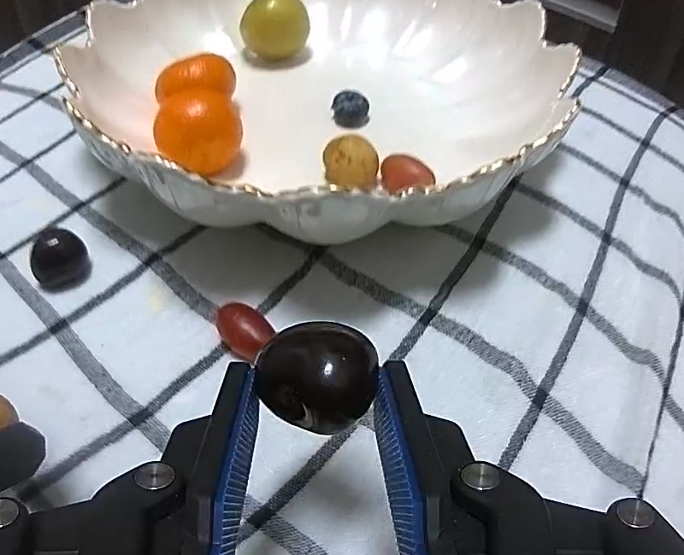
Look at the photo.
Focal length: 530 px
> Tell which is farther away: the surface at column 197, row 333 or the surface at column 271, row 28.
surface at column 271, row 28
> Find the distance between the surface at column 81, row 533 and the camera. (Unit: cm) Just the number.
6.4
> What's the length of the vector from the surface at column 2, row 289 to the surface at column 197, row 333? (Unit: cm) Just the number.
10.4
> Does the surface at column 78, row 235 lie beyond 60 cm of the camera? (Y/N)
N
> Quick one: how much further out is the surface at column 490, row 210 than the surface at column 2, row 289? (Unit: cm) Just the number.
4.8
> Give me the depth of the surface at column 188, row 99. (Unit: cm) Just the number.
23.5
